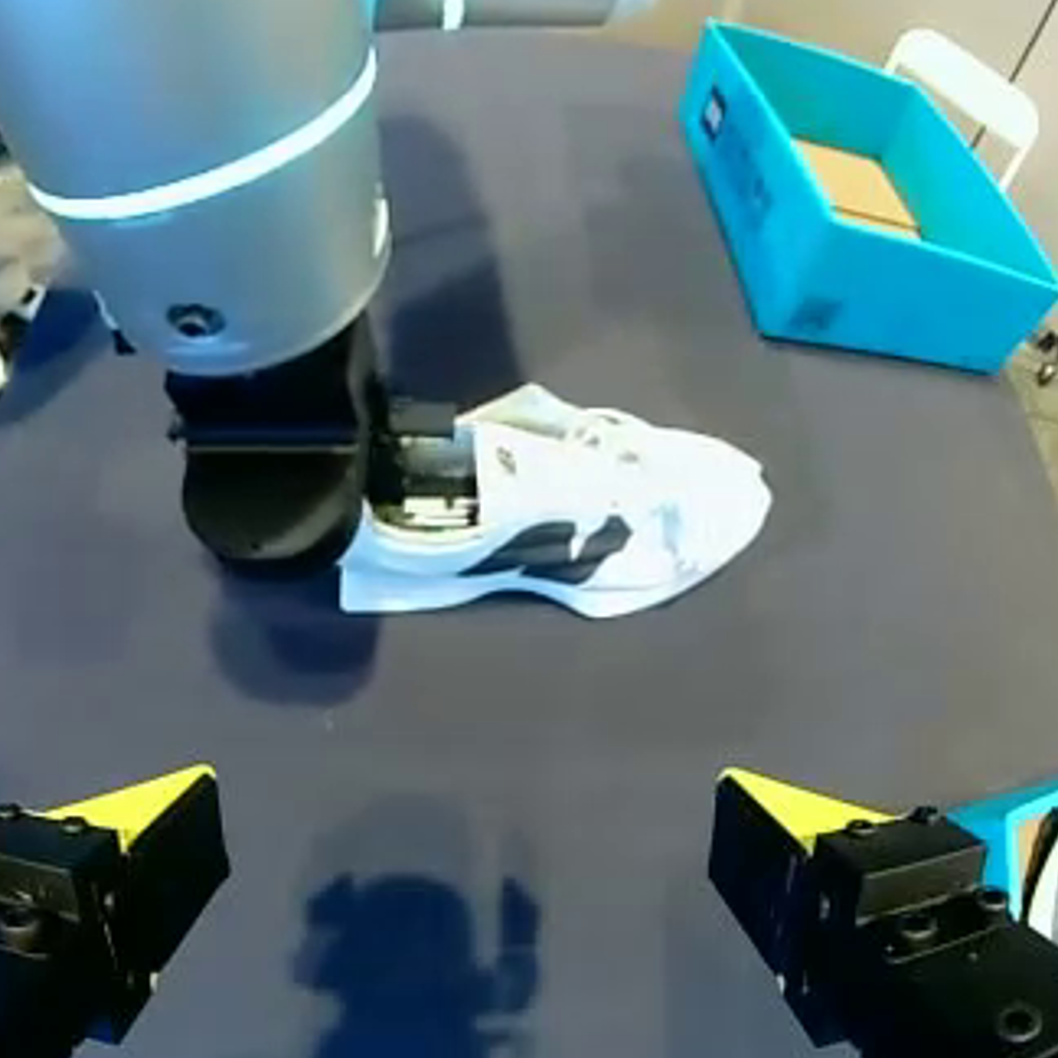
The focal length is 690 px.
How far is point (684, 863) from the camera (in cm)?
36.6
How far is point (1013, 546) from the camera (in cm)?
47.7
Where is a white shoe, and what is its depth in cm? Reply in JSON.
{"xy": [602, 514], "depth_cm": 37.0}
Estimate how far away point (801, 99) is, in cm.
64.5
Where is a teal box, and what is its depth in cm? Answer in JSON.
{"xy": [958, 292], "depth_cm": 46.0}
